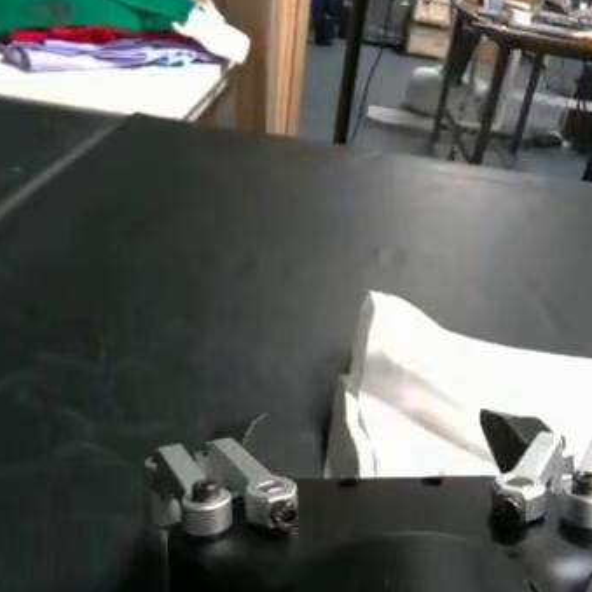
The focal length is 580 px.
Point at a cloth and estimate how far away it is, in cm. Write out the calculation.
Position in the image: (53, 55)
Edge pixels: (4, 55), (210, 55)
Apparent span = 210 - 4 = 206 px
Physical span ≈ 25.5 cm
Depth = focal length × physical span / apparent span = 580 × 25.5 / 206 = 71.8 cm
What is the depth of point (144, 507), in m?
0.209
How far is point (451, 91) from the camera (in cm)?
361.0
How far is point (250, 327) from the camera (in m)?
0.307
